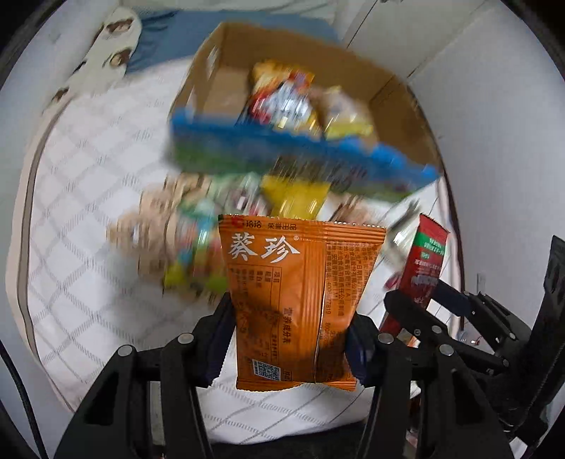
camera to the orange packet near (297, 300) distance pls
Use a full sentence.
From the viewpoint of this photo, the orange packet near (297, 300) is 90 mm away.
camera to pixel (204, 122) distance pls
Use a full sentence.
From the viewpoint of this photo, pixel (204, 122) is 154 mm away.
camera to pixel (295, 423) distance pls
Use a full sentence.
From the viewpoint of this photo, pixel (295, 423) is 248 mm away.
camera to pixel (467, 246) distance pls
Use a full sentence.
From the viewpoint of this photo, pixel (467, 246) is 1395 mm away.
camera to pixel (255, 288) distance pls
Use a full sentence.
From the viewpoint of this photo, pixel (255, 288) is 91 mm away.
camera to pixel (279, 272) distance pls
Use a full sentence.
From the viewpoint of this photo, pixel (279, 272) is 89 mm away.
